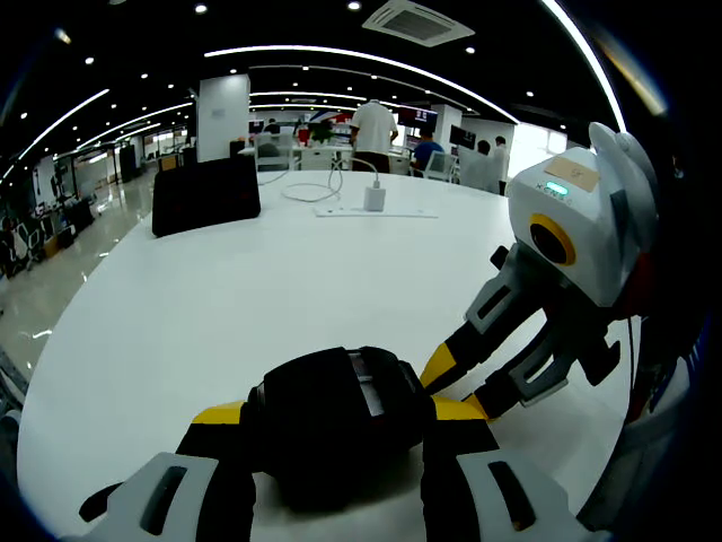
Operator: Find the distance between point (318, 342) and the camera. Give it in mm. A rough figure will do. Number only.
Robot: 205
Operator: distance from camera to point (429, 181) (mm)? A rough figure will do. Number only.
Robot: 1066
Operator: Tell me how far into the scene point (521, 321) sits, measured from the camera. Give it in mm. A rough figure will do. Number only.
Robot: 124
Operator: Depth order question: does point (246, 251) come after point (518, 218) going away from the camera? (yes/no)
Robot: yes
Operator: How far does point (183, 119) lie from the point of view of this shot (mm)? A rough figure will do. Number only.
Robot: 3719
